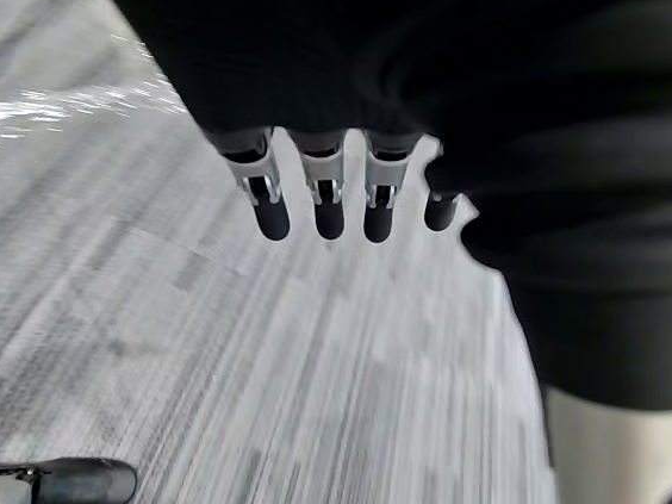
1. Is the surface at 11,145 further away from the camera than the surface at 91,455? (yes/no)
yes
2. What's the depth to the surface at 130,403?
roughly 53 centimetres
3. Please verify whether the lens is less than 10 centimetres from the surface at 182,76. (yes/no)
yes
4. Is it the surface at 584,343 or the surface at 167,185 that's closer to the camera?
the surface at 584,343
5. At what distance from the camera does the surface at 157,151 appear?
roughly 70 centimetres
6. What is the distance between the surface at 167,185 and the surface at 157,151, measured point to point?
roughly 7 centimetres
